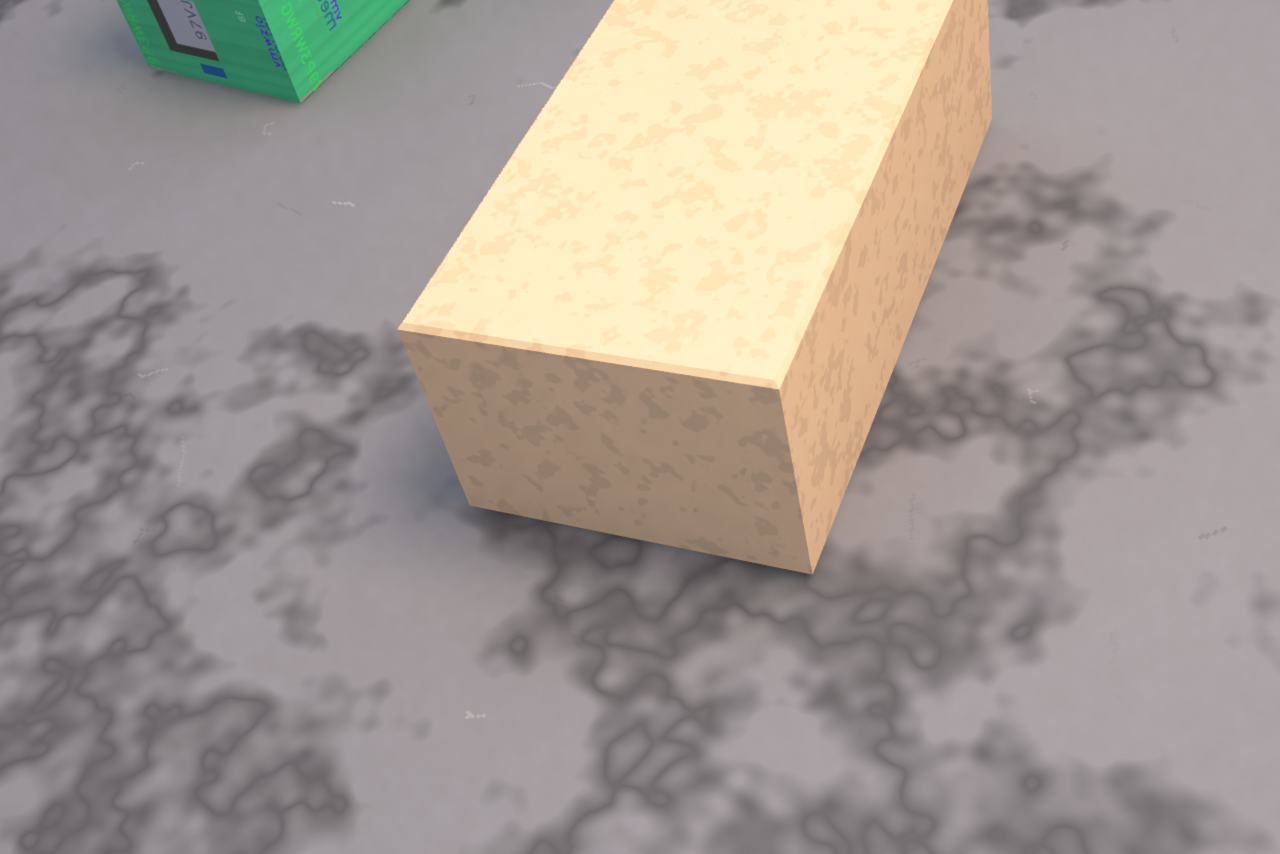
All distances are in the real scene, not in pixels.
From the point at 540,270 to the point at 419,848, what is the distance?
8.3 cm

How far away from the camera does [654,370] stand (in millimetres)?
220

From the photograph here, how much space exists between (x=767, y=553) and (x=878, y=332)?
0.040 m

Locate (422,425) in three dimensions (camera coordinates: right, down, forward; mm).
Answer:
(-37, 0, 280)

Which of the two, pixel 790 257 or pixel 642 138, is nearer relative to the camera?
pixel 790 257

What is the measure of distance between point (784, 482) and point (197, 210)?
16.4cm

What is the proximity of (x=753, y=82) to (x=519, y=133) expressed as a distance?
0.086m

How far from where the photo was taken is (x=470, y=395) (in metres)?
0.241

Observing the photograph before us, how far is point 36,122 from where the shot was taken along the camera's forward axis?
1.215 feet

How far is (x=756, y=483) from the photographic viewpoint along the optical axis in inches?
9.08

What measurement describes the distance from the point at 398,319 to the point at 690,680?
0.331ft

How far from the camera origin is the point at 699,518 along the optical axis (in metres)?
0.242

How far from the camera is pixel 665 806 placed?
22.1 centimetres

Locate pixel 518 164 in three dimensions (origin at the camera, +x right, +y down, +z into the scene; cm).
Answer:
(-1.9, -4.1, 25.6)

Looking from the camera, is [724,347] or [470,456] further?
[470,456]

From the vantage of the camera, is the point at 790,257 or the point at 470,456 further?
the point at 470,456

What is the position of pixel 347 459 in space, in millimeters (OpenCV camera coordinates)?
(-50, 6, 278)

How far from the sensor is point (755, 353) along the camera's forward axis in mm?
218

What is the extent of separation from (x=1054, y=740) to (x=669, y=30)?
132 mm

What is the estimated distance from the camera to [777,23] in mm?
269

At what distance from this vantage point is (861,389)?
25.1 centimetres
